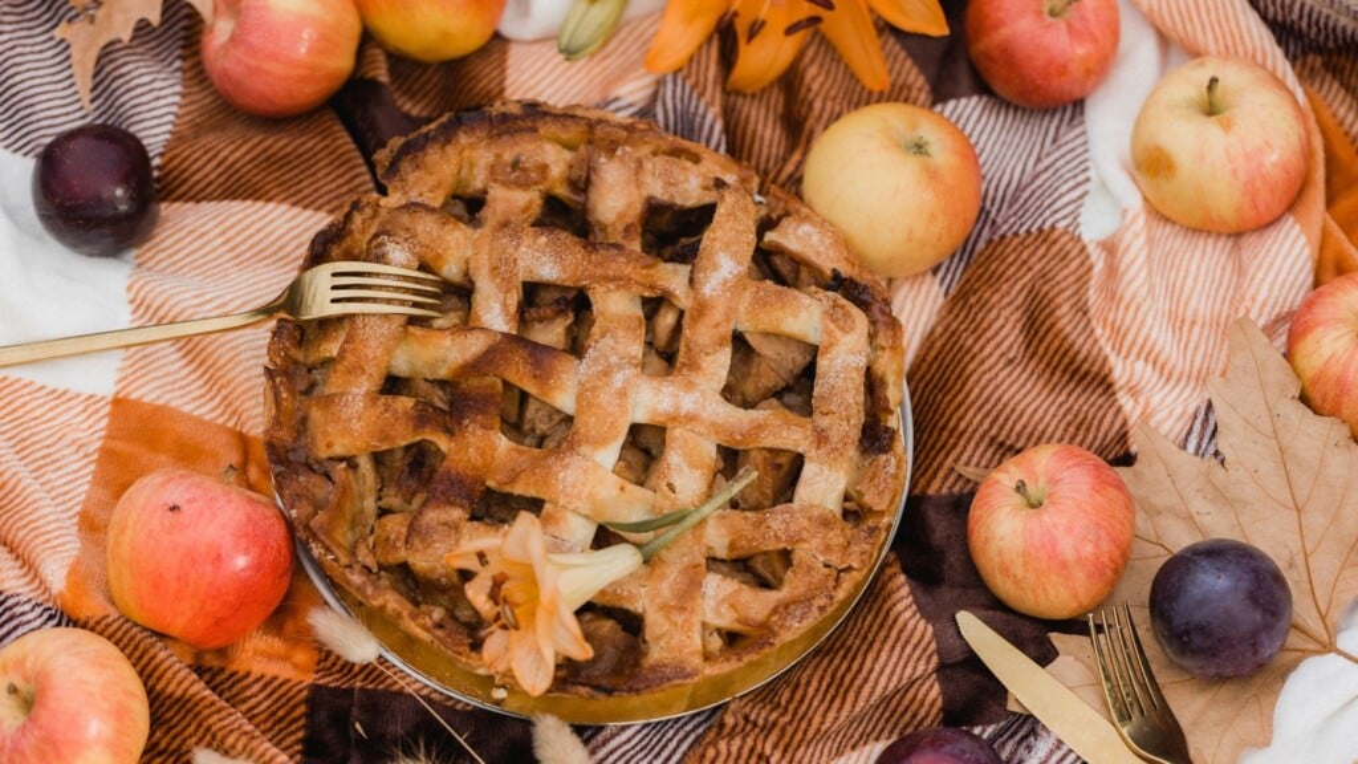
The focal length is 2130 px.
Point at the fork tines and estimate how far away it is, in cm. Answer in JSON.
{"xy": [383, 287], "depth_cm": 84.4}
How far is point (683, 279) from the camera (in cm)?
86.2
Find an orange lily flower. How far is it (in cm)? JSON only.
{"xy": [557, 585], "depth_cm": 75.3}
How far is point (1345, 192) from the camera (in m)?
0.970
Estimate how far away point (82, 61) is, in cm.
95.8
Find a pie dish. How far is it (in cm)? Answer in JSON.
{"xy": [592, 401], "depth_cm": 83.2}
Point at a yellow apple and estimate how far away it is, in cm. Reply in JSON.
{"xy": [895, 185], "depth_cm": 91.6}
